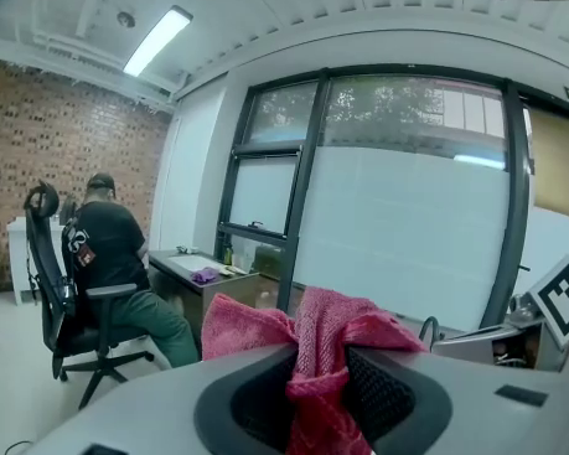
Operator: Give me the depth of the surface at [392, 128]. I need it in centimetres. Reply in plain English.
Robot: That's 123.1 centimetres.
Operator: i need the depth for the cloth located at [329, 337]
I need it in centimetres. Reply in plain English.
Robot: It's 8.6 centimetres away.
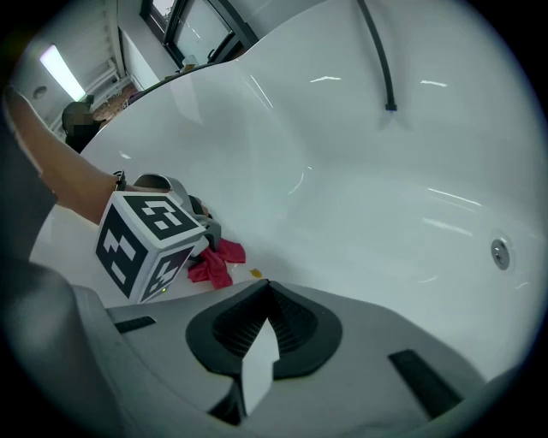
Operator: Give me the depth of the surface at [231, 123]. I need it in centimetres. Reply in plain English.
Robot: That's 26.8 centimetres.
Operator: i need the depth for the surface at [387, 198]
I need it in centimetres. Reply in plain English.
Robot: It's 22.5 centimetres away.
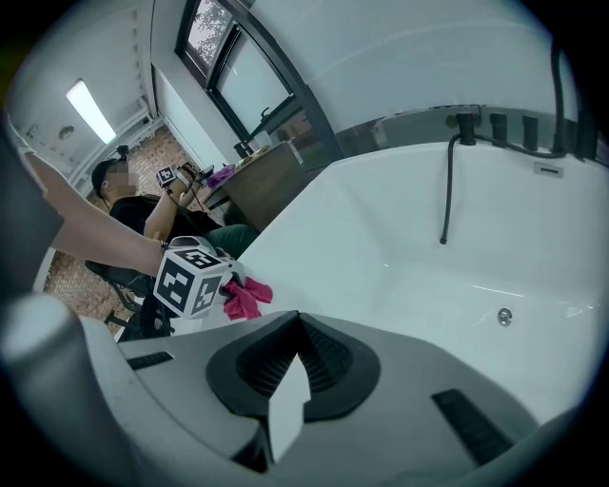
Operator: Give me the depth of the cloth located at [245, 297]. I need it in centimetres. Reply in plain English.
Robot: That's 29.2 centimetres.
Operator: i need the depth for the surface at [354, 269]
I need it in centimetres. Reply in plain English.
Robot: It's 50.8 centimetres away.
